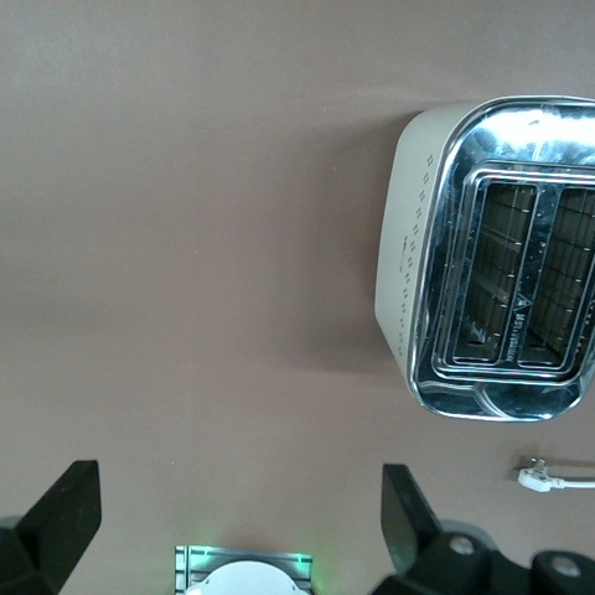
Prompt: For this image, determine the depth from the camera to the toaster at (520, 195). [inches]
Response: 13.5

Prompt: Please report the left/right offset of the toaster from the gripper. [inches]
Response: right 7.4

